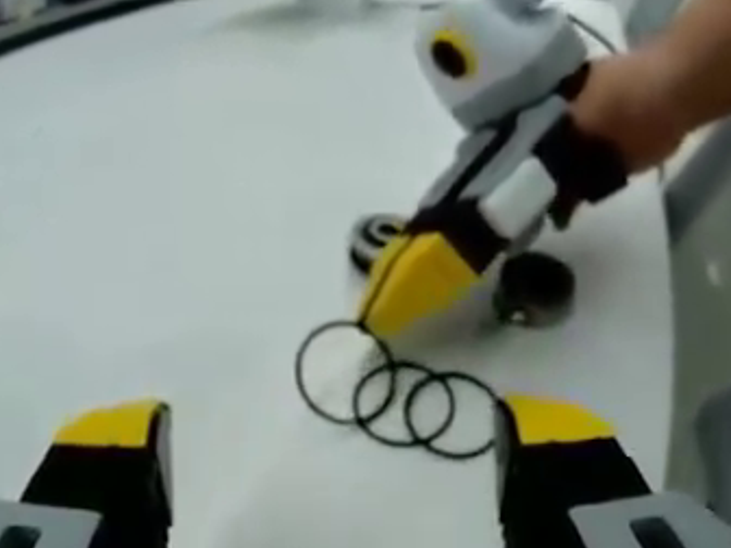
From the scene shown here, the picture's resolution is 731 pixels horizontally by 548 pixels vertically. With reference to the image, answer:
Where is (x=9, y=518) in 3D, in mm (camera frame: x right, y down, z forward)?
(-57, 45, 52)

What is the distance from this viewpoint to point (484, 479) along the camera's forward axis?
168 mm

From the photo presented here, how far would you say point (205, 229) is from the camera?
27.9 cm

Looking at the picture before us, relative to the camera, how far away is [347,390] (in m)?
0.199

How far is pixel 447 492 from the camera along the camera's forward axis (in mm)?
164

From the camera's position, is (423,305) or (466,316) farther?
(466,316)

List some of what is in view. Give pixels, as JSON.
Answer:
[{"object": "rubber rings", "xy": [383, 401]}]

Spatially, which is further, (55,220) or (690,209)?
(690,209)

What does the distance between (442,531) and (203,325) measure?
0.147 metres

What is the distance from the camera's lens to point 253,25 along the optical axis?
75.9 cm

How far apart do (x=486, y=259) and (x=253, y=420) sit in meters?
0.117

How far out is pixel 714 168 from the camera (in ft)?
0.962

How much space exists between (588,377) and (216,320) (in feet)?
0.608

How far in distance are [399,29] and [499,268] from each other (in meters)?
0.635

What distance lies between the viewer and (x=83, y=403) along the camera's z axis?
178 millimetres

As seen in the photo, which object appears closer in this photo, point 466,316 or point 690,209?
point 466,316

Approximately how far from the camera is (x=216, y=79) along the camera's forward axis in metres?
0.504

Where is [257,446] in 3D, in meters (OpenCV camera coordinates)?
(-0.041, 0.071, 0.175)
